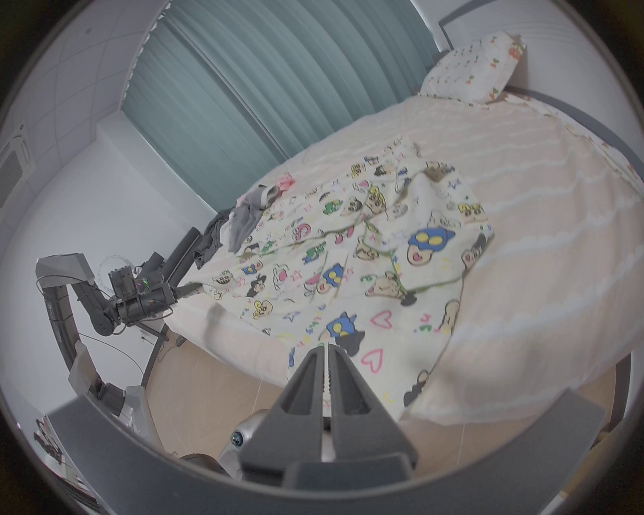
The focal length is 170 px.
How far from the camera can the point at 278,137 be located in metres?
1.48

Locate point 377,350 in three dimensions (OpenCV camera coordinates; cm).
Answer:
(5.3, 8.8, 15.0)

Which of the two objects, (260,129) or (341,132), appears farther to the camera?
(260,129)

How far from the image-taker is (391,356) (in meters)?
0.14

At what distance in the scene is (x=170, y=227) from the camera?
197.5cm

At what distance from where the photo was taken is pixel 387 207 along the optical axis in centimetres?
27.1

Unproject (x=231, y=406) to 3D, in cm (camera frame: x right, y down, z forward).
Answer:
(-46.0, 75.7, 65.0)

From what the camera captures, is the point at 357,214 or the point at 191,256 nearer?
the point at 357,214

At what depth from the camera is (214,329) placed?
360 mm

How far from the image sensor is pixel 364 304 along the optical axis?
186mm

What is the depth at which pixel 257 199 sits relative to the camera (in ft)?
2.20

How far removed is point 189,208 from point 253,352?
2840 millimetres

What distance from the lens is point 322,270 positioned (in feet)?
0.90

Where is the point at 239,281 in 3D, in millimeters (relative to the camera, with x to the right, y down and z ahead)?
(-207, 58, 410)

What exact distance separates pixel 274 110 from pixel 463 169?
1732 millimetres

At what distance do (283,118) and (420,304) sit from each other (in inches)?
72.19

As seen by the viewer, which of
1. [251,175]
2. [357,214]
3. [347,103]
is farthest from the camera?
[251,175]

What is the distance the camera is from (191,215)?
220.6cm

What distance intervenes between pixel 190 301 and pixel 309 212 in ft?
1.93

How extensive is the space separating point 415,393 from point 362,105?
173.3 centimetres

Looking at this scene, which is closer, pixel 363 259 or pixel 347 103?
pixel 363 259

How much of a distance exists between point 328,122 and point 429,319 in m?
1.71

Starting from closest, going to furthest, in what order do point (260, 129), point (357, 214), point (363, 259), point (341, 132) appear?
point (363, 259), point (357, 214), point (341, 132), point (260, 129)
